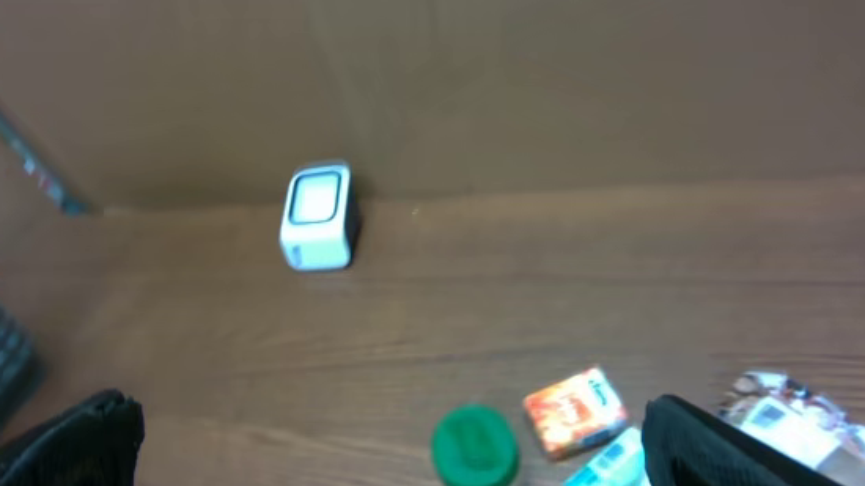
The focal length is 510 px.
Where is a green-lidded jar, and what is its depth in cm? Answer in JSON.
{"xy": [474, 444], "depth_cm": 38.4}
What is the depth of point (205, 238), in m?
0.83
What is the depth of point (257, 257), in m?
0.76
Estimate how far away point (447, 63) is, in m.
0.61
